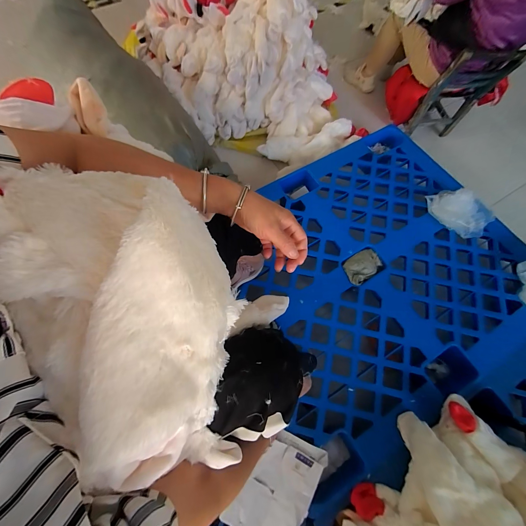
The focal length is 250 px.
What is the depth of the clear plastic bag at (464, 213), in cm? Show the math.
Edge pixels: (428, 195), (481, 236)
Actual span ≈ 26.3 cm
Span in pixels = √((481 - 428)² + (236 - 195)²) = 67 px
Depth = focal length × actual span / span in pixels = 250 × 26.3 / 67 = 98.1 cm
